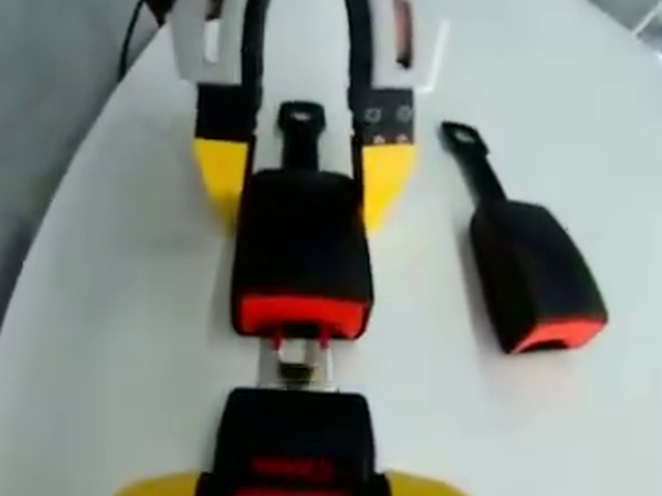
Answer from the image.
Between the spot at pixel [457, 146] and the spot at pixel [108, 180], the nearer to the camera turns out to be the spot at pixel [108, 180].
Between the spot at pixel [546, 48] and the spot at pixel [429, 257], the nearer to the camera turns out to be the spot at pixel [429, 257].
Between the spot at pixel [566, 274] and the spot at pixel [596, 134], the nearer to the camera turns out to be the spot at pixel [566, 274].
